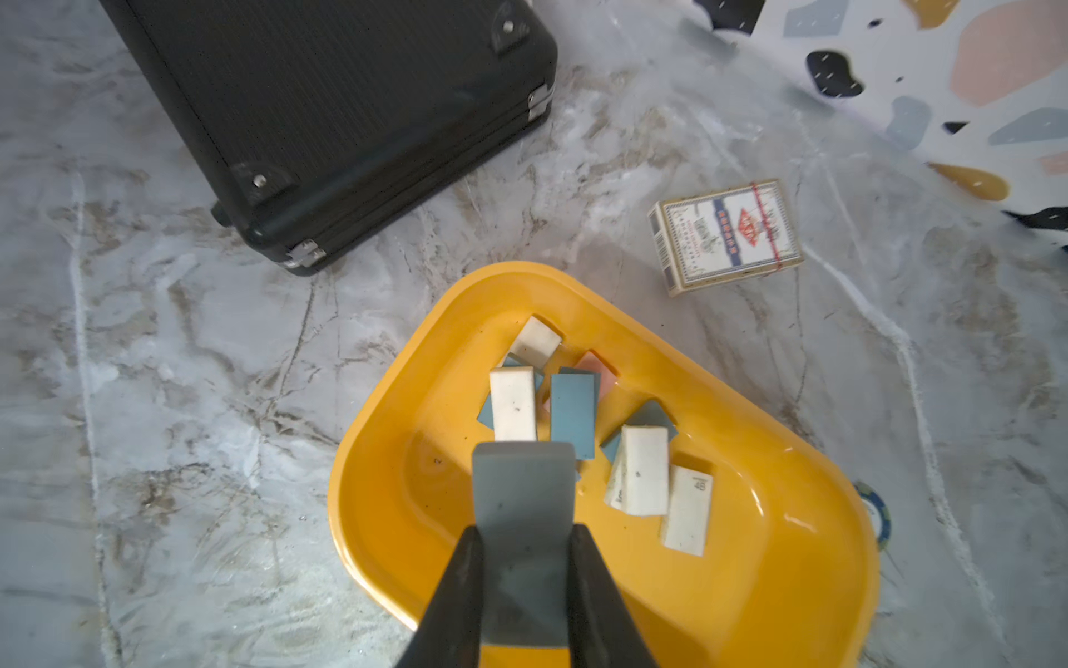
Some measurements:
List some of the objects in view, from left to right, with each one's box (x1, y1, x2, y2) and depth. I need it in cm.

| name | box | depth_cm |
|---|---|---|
| black briefcase | [102, 0, 557, 275] | 20.2 |
| yellow plastic bin | [328, 262, 879, 668] | 20.9 |
| white block | [490, 366, 537, 441] | 20.9 |
| white block | [508, 316, 561, 369] | 23.4 |
| blue block | [550, 373, 599, 460] | 20.9 |
| blue block | [601, 399, 678, 463] | 23.1 |
| white block | [604, 440, 626, 511] | 21.3 |
| white block | [621, 425, 669, 516] | 20.5 |
| playing card box | [649, 180, 802, 297] | 24.7 |
| white block | [660, 465, 713, 557] | 22.1 |
| poker chip | [854, 482, 892, 551] | 23.9 |

